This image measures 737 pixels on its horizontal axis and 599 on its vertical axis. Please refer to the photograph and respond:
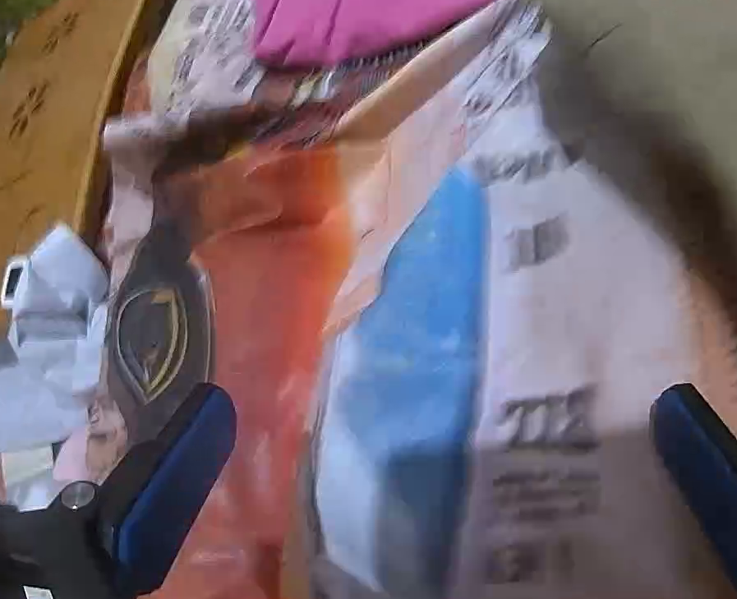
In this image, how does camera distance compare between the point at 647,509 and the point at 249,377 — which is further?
the point at 249,377

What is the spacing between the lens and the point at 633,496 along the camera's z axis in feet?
0.321

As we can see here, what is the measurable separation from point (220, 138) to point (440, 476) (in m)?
0.204

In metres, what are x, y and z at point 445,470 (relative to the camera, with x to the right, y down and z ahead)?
(0.020, 0.048, 0.133)

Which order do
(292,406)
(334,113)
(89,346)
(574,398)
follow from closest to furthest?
(574,398)
(292,406)
(334,113)
(89,346)

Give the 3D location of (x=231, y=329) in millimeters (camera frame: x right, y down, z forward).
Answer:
(-61, 14, 219)

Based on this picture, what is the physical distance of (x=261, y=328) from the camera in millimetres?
219

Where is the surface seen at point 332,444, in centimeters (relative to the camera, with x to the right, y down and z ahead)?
(-1.2, 4.5, 15.4)

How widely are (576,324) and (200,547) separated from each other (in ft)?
0.541

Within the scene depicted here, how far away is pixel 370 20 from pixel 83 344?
300 mm

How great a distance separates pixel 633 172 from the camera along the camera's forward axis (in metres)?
0.137

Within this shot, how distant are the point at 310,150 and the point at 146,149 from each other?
0.302ft

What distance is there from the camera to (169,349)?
0.782 ft

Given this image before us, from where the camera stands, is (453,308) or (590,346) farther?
(453,308)

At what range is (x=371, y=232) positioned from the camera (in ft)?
0.775

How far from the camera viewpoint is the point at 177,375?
0.221m

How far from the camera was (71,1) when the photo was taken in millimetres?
539

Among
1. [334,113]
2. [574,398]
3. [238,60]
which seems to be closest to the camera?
[574,398]

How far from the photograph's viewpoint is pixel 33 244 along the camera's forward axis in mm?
374

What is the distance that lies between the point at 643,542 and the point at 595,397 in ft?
0.136

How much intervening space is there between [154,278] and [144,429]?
0.283ft

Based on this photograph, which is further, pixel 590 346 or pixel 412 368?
pixel 412 368

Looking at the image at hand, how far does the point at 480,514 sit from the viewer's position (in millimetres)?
120
